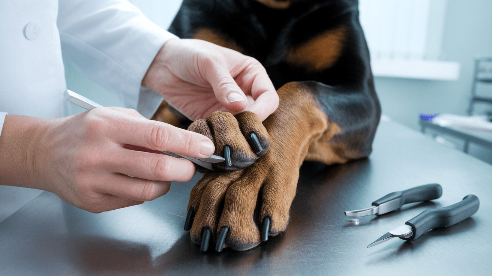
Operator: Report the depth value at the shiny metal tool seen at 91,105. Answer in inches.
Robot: 10.9 inches
